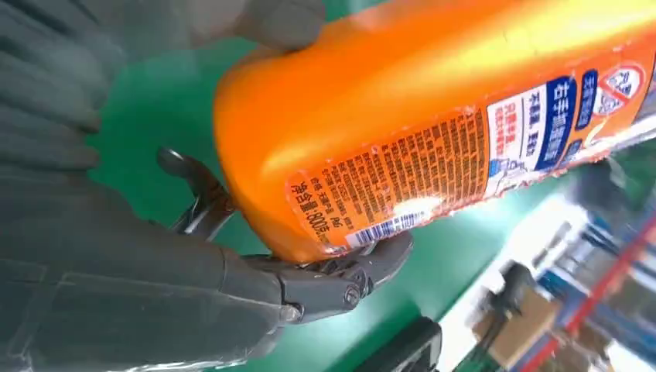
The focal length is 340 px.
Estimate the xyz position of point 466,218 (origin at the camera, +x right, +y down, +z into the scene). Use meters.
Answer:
(0.215, 0.046, 0.521)

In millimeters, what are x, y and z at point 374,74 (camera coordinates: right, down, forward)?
(14, -34, 100)

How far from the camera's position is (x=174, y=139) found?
204 millimetres

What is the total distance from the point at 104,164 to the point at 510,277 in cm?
87.2

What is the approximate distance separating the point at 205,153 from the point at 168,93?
4.6 cm

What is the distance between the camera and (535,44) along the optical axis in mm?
103

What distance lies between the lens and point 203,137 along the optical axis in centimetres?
21.4

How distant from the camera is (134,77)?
176mm

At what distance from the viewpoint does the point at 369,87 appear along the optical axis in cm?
10.0

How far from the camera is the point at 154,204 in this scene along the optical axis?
0.220 metres

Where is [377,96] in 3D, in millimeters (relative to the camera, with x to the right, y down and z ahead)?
(14, -28, 100)

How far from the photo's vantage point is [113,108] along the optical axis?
0.177 m

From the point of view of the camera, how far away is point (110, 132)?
0.183 metres

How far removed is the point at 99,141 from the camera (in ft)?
0.596
